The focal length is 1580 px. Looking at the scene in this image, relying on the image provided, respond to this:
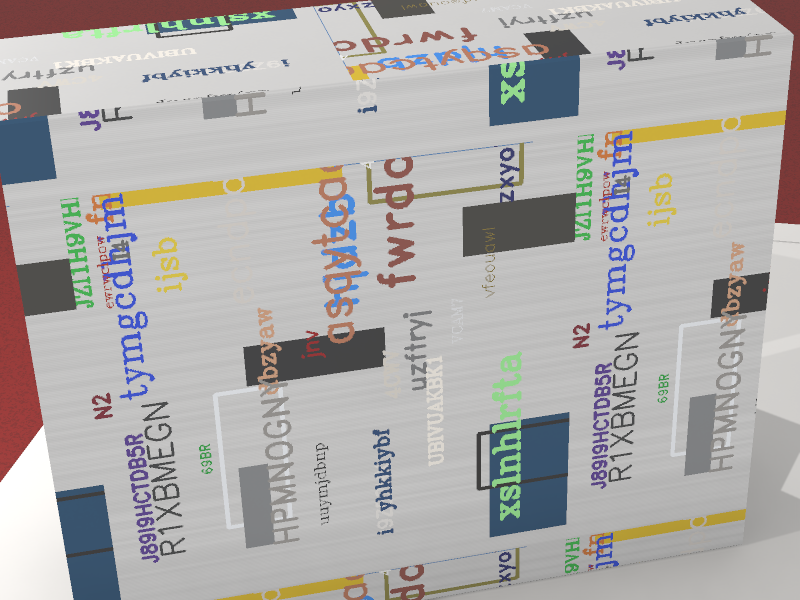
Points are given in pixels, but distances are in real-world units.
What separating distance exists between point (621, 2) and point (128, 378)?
0.164 metres

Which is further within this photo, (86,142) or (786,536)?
(786,536)

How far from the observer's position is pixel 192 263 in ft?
1.293

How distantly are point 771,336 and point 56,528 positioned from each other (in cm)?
26.9

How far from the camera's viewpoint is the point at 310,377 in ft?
1.372

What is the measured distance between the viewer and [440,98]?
0.387 m

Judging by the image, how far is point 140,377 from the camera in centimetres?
40.7

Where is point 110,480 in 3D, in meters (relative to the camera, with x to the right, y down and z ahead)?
(-0.077, 0.048, 0.420)

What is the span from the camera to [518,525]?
459 millimetres

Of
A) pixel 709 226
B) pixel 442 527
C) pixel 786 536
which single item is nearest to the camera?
pixel 709 226

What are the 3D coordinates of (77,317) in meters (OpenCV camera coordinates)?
(-0.081, 0.004, 0.394)

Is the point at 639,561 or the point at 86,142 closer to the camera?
the point at 86,142

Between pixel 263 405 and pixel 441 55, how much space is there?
0.341 ft

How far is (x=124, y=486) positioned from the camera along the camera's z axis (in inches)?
16.61

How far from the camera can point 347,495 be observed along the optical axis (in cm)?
44.0

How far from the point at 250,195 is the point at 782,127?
14.1cm

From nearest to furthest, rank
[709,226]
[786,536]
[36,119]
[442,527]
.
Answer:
[36,119]
[709,226]
[442,527]
[786,536]

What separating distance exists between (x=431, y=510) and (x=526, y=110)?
0.123 m

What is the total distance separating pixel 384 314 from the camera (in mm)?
414

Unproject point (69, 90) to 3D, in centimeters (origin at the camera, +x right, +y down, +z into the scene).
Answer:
(-8.0, -5.1, 38.1)

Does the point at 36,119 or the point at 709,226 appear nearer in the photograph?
the point at 36,119

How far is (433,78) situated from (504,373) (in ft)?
0.296

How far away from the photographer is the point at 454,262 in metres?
0.411
